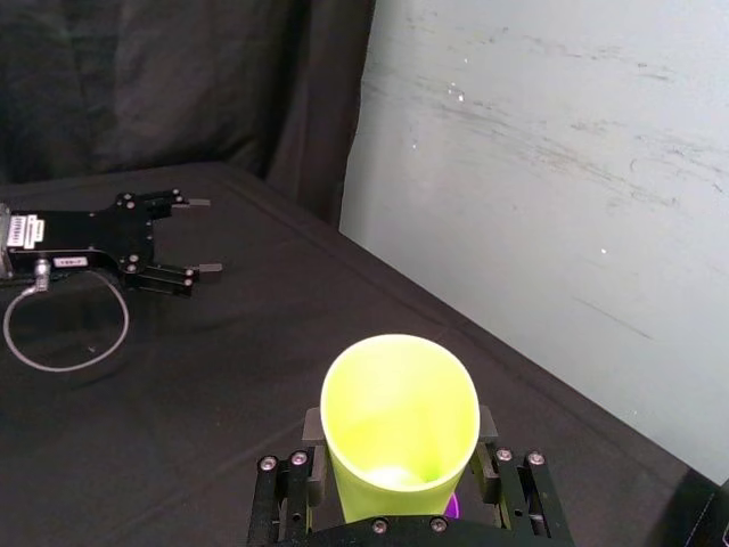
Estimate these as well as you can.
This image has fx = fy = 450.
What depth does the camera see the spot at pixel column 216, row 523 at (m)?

0.301 meters.

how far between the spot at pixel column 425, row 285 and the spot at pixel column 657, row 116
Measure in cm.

50.7 centimeters.

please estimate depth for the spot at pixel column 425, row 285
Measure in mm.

945 millimeters.

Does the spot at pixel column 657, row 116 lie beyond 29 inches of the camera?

No.

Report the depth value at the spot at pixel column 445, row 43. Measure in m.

0.756 meters.

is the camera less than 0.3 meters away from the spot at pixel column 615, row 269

No.

